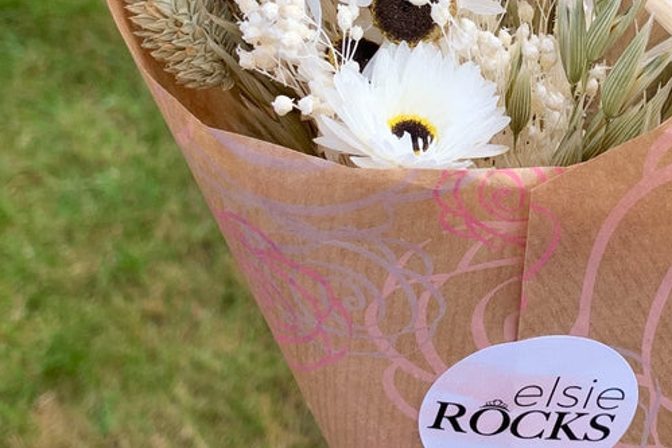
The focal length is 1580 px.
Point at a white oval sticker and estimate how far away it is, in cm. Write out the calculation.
Location: (528, 412)
Opposite edges: (420, 439), (633, 385)
Size in pixels = √((633 - 420)² + (439 - 385)²) = 220 px
Actual size ≈ 5.7 cm
Distance = focal length · actual size / size in pixels = 1580 · 5.7 / 220 = 40.9 cm
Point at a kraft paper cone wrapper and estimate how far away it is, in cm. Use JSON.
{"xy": [593, 264], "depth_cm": 37.4}
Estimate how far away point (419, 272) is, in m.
0.375
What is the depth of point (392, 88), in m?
0.357
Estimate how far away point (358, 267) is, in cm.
37.6
